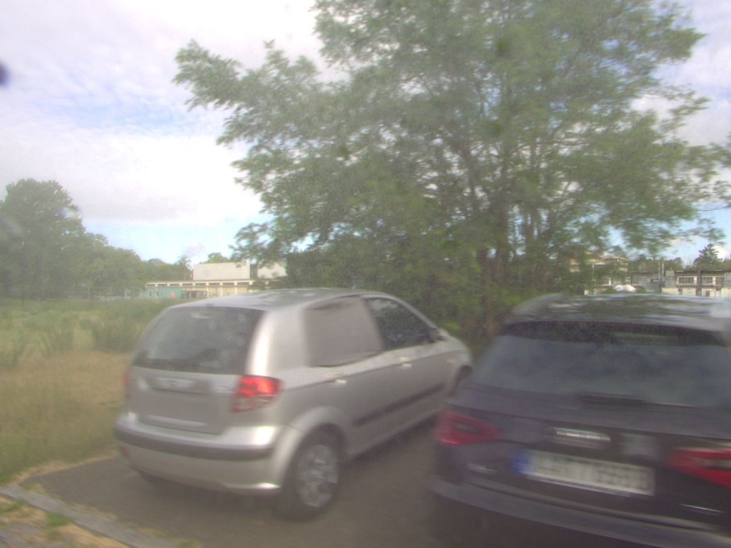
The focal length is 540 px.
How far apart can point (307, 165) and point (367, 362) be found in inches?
146

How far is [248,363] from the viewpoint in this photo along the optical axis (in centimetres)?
349

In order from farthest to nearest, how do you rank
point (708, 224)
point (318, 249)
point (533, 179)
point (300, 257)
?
point (708, 224)
point (318, 249)
point (300, 257)
point (533, 179)

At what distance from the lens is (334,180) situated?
282 inches

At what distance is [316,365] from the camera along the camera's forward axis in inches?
150

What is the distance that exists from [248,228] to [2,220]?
51.1 m

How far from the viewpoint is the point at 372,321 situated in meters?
4.49

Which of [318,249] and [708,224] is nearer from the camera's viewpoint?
[318,249]

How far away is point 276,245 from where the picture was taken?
920cm

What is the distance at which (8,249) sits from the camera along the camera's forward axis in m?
53.6

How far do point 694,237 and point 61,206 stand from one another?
5382cm

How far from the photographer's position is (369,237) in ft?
25.1

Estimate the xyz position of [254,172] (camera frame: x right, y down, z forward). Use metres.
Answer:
(-1.36, -1.21, 6.92)

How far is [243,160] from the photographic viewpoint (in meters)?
6.78

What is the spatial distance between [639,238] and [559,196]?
147 inches

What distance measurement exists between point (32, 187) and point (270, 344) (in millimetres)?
56677

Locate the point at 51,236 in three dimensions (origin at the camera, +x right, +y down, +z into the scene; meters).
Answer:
(-29.03, -3.33, 53.17)

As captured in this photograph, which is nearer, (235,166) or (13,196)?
(235,166)

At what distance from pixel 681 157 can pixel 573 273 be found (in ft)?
25.2

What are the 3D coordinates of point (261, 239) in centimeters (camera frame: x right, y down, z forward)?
(-167, -54, 907)

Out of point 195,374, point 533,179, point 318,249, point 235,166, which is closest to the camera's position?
point 195,374

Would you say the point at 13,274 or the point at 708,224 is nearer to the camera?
the point at 708,224

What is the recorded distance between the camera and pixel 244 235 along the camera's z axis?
894 centimetres
